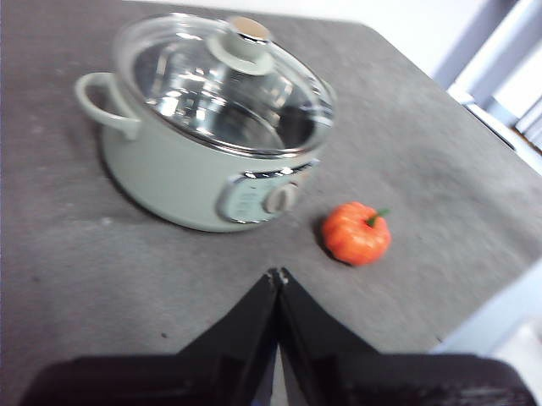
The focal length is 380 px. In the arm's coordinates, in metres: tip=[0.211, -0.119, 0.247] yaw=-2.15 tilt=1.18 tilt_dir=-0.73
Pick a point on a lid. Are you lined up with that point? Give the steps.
Lid: at (187, 84)
Going straight down, the gripper lands: below the picture
Error right in the picture ≈ -0.064 m
Error up in the picture ≈ 0.361 m
Picture right, in the arm's axes = (cos(yaw), sin(yaw)) = (cos(-2.15), sin(-2.15)) = (-0.547, -0.837)
Picture up, in the arm's axes = (-sin(yaw), cos(yaw)) = (0.837, -0.547)
Move = error right × picture right + error up × picture up = -0.064 × (-0.547, -0.837) + 0.361 × (0.837, -0.547) = (0.337, -0.144) m
Goal = tip + move = (0.211, -0.119) + (0.337, -0.144) = (0.548, -0.263) m
Length of the move = √(0.337² + (-0.144)²) = 0.366 m
Lined up (within 0.02 m)? 0.366 ≥ 0.02, so no
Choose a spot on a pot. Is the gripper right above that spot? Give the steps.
Pot: at (223, 147)
Going straight down, the gripper lands: below the picture
Error right in the picture ≈ -0.014 m
Error up in the picture ≈ 0.201 m
Picture right, in the arm's axes = (cos(yaw), sin(yaw)) = (cos(-2.15), sin(-2.15)) = (-0.547, -0.837)
Picture up, in the arm's axes = (-sin(yaw), cos(yaw)) = (0.837, -0.547)
Move = error right × picture right + error up × picture up = -0.014 × (-0.547, -0.837) + 0.201 × (0.837, -0.547) = (0.176, -0.098) m
Goal = tip + move = (0.211, -0.119) + (0.176, -0.098) = (0.387, -0.217) m
Length of the move = √(0.176² + (-0.098)²) = 0.201 m
Lined up (within 0.02 m)? 0.201 ≥ 0.02, so no
